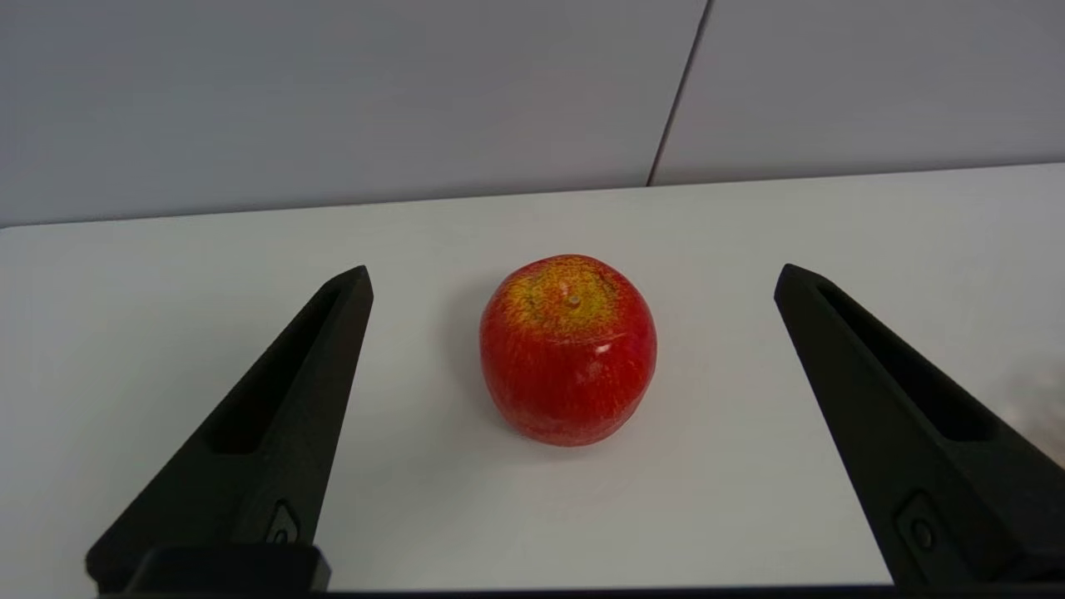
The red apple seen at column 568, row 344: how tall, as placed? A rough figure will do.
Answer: I'd say 7 centimeters.
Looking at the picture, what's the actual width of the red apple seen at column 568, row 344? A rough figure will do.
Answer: Roughly 7 centimeters.
